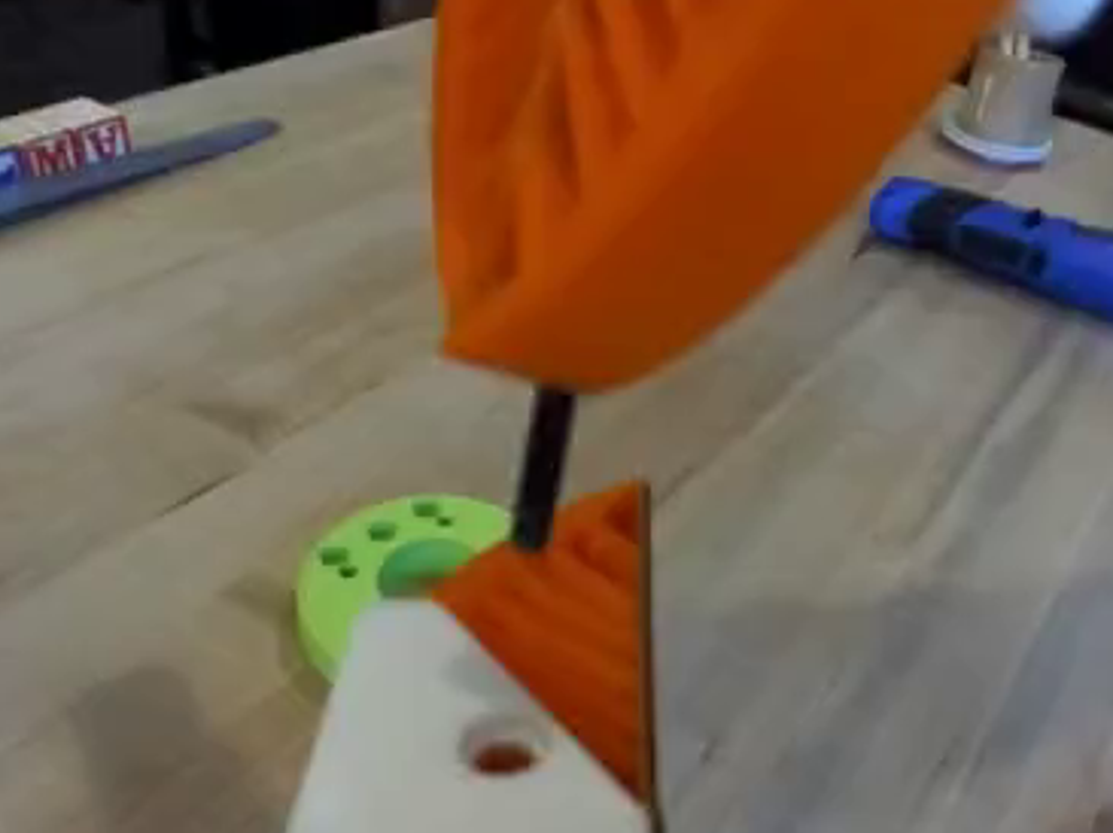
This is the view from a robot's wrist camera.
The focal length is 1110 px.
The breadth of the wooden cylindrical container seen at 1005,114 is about 64 mm.
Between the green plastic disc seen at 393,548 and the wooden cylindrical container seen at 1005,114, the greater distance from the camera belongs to the wooden cylindrical container.
